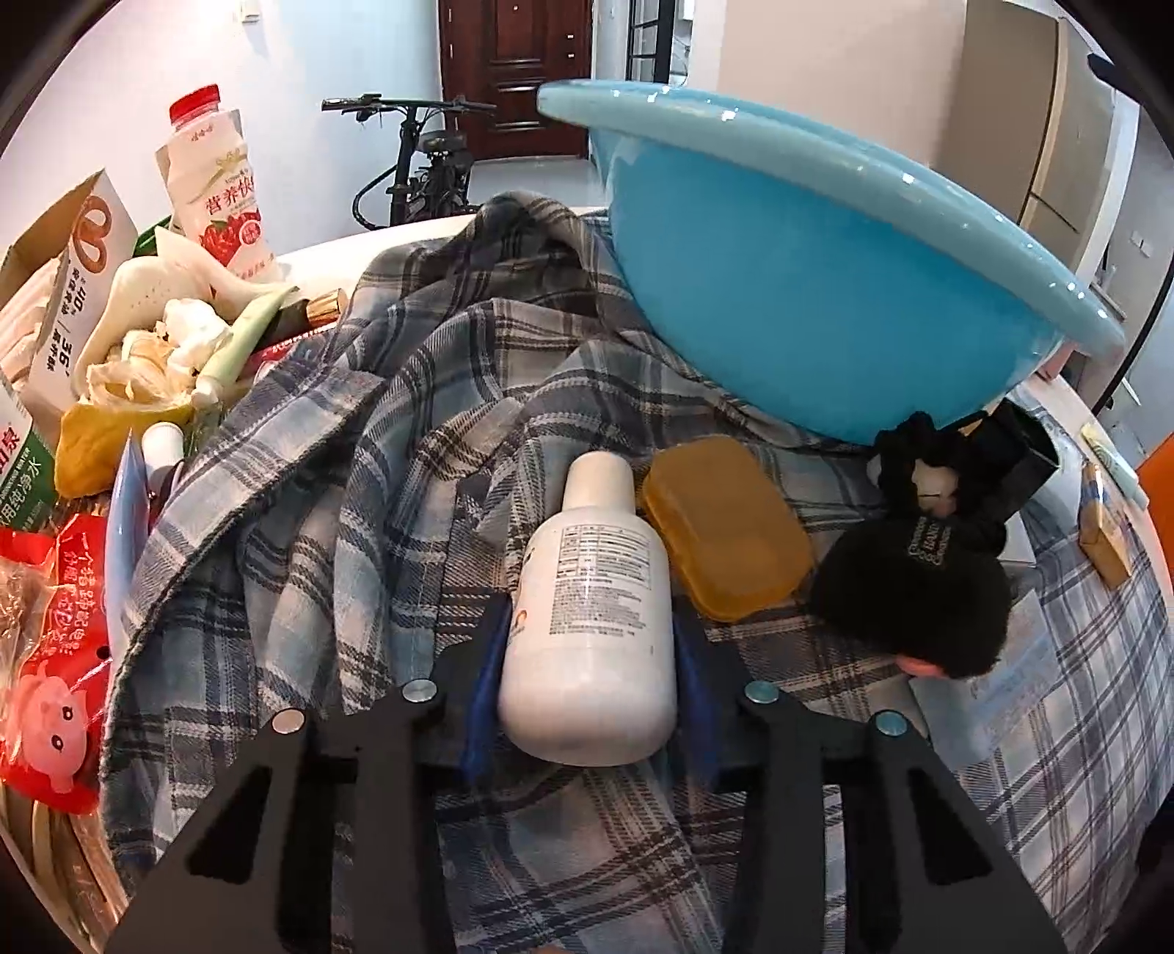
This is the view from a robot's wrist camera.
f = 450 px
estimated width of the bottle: 4 centimetres.
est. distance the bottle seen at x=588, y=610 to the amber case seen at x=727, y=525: 6 centimetres.
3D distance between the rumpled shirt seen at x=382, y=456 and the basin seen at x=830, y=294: 15 centimetres.
